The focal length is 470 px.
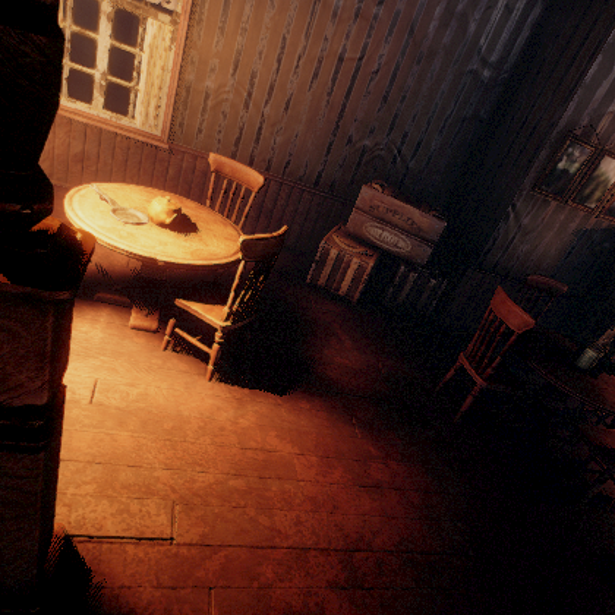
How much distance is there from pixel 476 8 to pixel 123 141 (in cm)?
428

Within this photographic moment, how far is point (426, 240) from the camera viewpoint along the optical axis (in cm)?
568

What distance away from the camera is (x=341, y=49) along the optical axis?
5666 millimetres

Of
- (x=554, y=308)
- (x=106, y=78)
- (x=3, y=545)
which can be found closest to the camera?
(x=3, y=545)

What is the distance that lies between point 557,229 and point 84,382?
5.50 m

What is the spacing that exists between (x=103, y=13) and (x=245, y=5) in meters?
1.44

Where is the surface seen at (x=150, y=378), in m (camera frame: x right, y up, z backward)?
(-1.16, -0.54, -3.40)

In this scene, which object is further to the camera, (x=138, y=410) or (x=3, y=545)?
(x=138, y=410)

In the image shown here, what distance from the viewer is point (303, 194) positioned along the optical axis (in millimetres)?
6369

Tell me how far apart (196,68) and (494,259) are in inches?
161

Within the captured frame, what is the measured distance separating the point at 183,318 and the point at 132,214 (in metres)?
0.99

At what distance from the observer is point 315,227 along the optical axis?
261 inches

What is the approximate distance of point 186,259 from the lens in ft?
11.2

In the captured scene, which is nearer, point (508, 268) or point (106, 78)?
point (106, 78)

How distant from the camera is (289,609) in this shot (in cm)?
224

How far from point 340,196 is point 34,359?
5.63 metres

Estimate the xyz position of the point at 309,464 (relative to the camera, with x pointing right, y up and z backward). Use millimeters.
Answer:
(14, -1118, -3186)

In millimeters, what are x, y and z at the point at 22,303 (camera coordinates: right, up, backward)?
(-694, 2, -1151)

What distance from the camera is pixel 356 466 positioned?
3.33m

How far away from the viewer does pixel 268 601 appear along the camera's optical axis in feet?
7.37

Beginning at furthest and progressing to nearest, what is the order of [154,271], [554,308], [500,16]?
1. [554,308]
2. [500,16]
3. [154,271]

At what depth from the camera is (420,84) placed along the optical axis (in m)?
6.00

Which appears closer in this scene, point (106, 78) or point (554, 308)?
point (106, 78)
